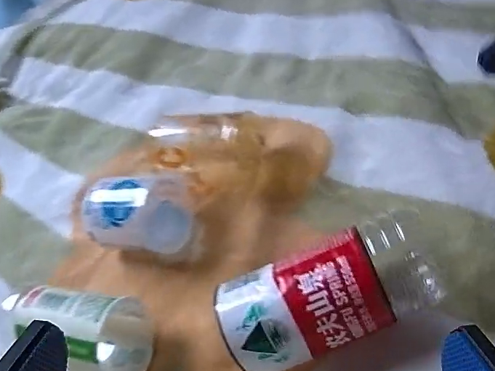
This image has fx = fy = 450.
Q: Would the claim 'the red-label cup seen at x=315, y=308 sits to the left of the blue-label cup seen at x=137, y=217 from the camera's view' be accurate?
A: No
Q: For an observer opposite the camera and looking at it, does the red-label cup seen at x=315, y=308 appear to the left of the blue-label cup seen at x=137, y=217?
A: Yes
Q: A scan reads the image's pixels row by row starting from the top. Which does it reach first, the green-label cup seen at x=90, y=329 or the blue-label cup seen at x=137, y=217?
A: The blue-label cup
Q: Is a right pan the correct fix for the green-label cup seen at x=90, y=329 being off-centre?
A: No
